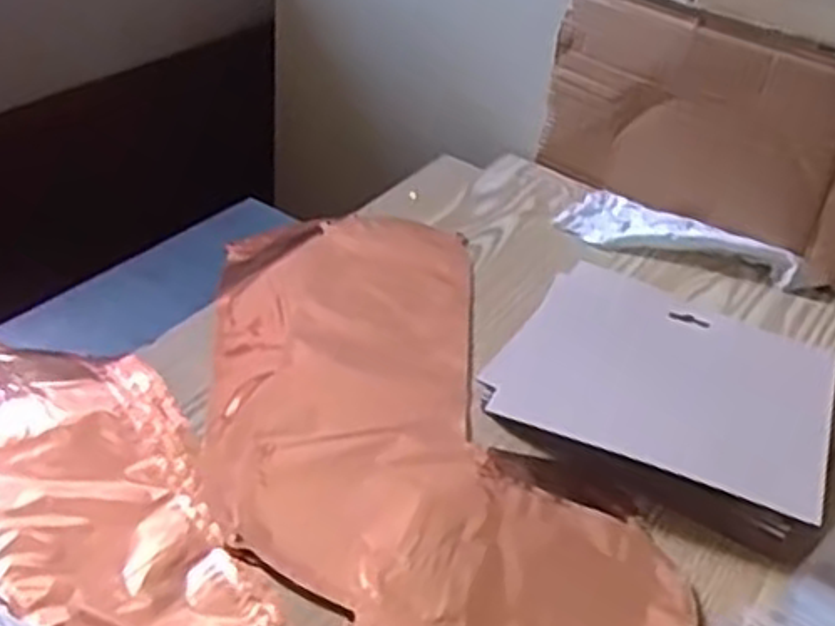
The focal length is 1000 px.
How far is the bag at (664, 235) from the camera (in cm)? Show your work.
Edge pixels: (565, 208), (803, 280)
Real span ≈ 20.1 cm
Span in the image = sqrt((803 - 565)^2 + (280 - 208)^2) = 249 px
Distance = focal length * real span / span in the image = 1000 * 20.1 / 249 = 80.7 cm
